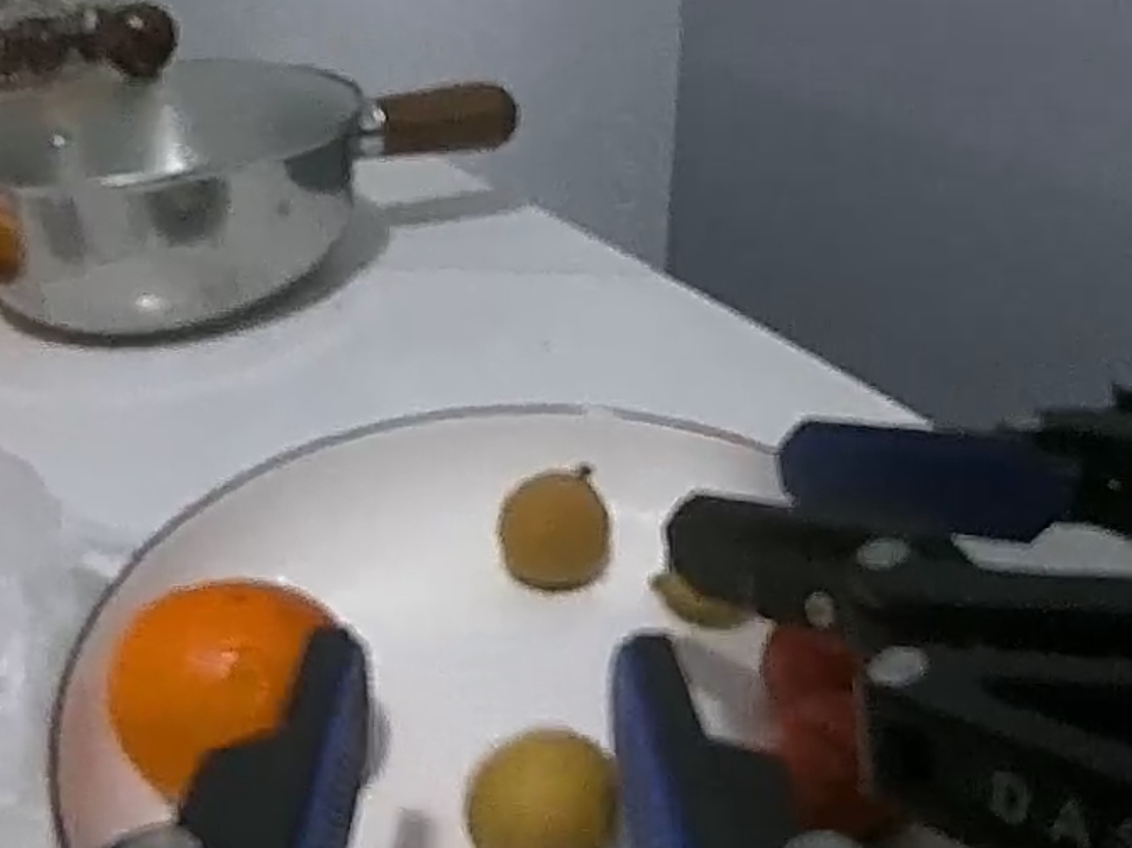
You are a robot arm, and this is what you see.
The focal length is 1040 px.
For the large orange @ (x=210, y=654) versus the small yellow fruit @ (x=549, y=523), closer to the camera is the large orange.
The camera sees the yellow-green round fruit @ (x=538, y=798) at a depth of 16 centimetres.
